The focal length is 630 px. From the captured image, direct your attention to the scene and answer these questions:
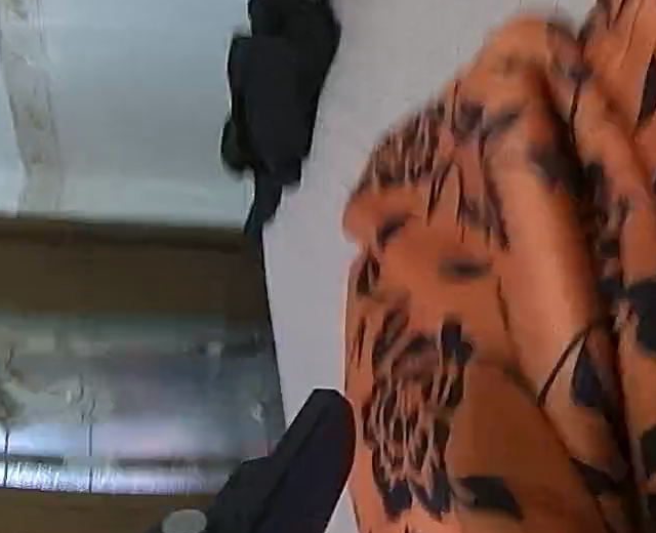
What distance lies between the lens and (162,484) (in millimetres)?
1187

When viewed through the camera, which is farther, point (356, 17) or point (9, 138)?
point (9, 138)

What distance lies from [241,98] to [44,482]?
0.877 m

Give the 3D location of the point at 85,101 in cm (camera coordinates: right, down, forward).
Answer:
(-52.0, -31.6, 120.6)

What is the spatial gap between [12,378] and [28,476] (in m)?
0.203

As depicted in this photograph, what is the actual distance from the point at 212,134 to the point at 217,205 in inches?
8.11

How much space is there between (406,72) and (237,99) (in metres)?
0.375

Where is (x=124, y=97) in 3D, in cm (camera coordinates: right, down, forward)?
(-43.0, -32.2, 120.4)

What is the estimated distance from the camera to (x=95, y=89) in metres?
1.180

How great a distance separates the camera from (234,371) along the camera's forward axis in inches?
52.50

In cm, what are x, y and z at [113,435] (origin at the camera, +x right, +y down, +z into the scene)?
(-45.9, 33.7, 121.4)

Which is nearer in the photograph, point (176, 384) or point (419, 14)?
point (419, 14)

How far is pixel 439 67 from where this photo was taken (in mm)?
363

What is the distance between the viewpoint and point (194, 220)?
1.454m

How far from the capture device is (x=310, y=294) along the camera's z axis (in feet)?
2.316

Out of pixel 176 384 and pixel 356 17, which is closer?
pixel 356 17

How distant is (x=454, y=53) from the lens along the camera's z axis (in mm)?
340

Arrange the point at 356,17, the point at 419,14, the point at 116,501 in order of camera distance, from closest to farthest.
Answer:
the point at 419,14 → the point at 356,17 → the point at 116,501

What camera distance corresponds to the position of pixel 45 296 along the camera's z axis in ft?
4.300

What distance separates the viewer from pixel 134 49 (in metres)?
1.096

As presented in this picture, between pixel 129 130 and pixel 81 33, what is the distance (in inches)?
10.97

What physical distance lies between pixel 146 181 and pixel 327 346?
97.8cm

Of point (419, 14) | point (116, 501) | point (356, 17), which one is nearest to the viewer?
point (419, 14)
